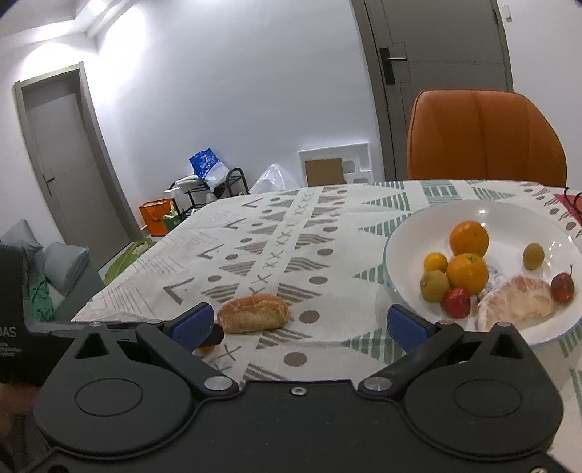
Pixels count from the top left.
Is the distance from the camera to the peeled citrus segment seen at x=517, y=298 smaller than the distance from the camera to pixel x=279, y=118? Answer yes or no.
Yes
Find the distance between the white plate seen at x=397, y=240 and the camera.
About 24.7 cm
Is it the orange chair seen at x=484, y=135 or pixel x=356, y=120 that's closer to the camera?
The orange chair seen at x=484, y=135
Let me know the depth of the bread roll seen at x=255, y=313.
About 23.9 cm
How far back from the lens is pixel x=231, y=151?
About 186.7 cm
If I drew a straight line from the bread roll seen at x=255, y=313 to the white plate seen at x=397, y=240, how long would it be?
About 14.9 cm
